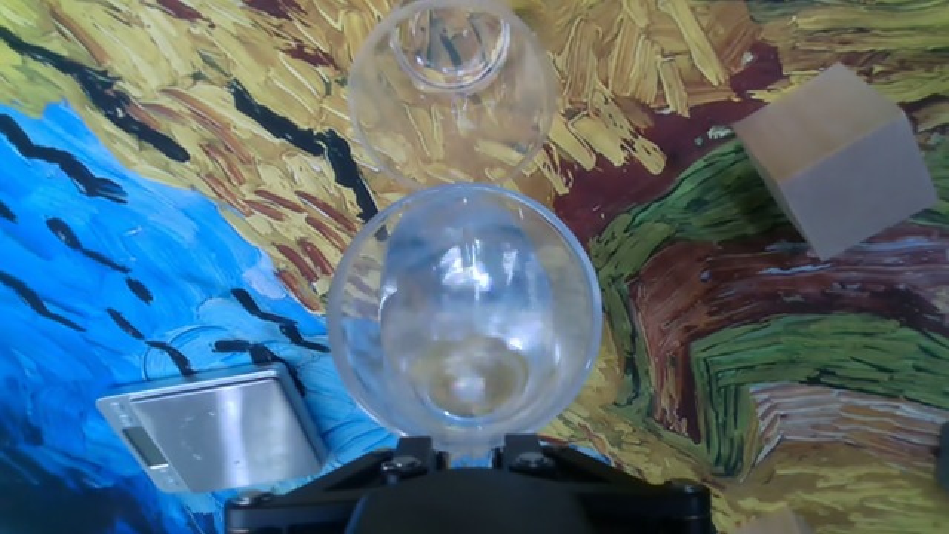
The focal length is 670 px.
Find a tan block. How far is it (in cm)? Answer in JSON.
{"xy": [828, 140], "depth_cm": 30.5}
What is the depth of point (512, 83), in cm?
33.1
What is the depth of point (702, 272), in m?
0.411
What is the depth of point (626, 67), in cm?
33.0
